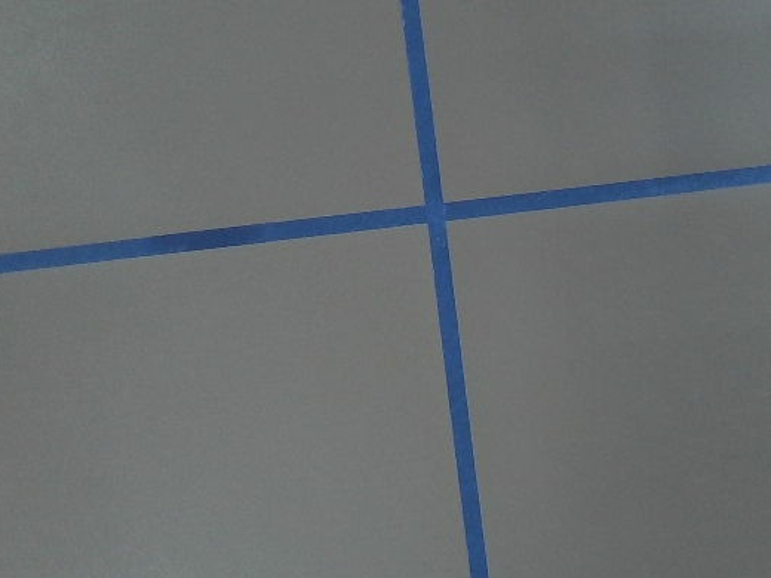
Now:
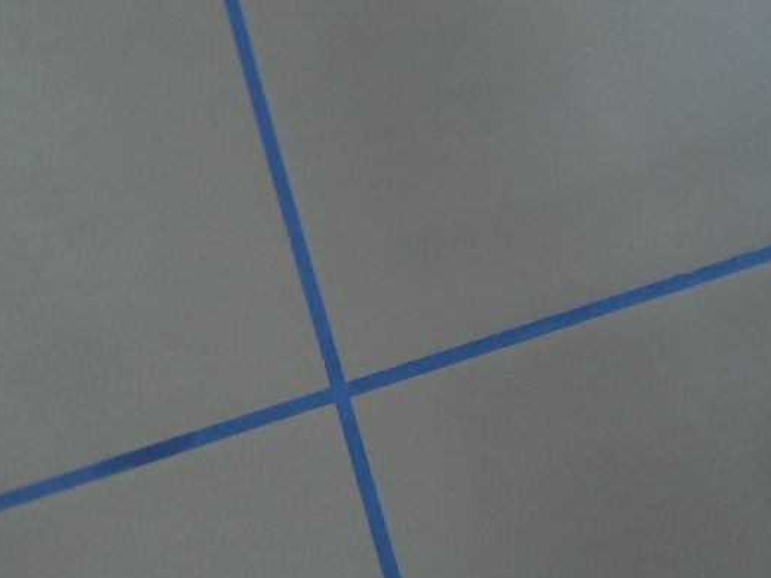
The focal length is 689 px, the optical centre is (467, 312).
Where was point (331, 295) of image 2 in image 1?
[444, 98]
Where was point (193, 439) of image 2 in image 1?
[261, 232]
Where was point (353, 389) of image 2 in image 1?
[451, 212]
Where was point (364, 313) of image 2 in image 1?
[478, 127]
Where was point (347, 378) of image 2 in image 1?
[446, 200]
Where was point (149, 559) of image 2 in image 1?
[194, 354]
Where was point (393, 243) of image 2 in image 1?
[526, 51]
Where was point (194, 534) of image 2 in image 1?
[249, 337]
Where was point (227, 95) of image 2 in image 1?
out of view
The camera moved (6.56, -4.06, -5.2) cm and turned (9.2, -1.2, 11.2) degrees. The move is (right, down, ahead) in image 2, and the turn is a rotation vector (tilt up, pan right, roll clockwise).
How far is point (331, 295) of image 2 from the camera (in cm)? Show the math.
Same point in image 1: (444, 98)
Lens distortion: small
Without the rotation = (444, 98) rotated by (-9.2, 1.2, -11.2) degrees = (430, 221)
Shift in x = 430 − 331 = 99 px
Pixels from centre = 430 − 467 = -37 px
Depth = (focal length × move right − pixels from centre × move ahead) / shift = (689 × 6.56 − (-37) × (-5.2)) / 99 = (4519.84 − 192.4) / 99 = 4327.44 / 99 = 43.7 cm
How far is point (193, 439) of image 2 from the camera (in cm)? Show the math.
Same point in image 1: (261, 232)
Lens distortion: small
Without the rotation = (261, 232) rotated by (-9.2, 1.2, -11.2) degrees = (276, 382)
Shift in x = 276 − 193 = 83 px
Pixels from centre = 276 − 467 = -191 px
Depth = (focal length × move right − pixels from centre × move ahead) / shift = (689 × 6.56 − (-191) × (-5.2)) / 83 = (4519.84 − 993.2) / 83 = 3526.64 / 83 = 42.5 cm
